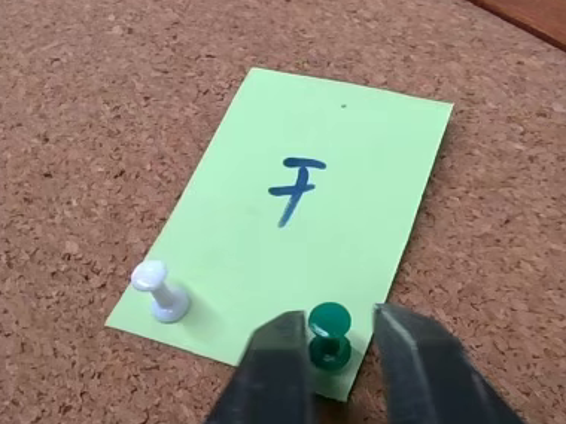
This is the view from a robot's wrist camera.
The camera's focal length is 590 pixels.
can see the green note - yes
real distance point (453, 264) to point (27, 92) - 12.0 centimetres
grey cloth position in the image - can't see any grey cloth
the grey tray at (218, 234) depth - no grey tray in this image
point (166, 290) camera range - 11.0 centimetres
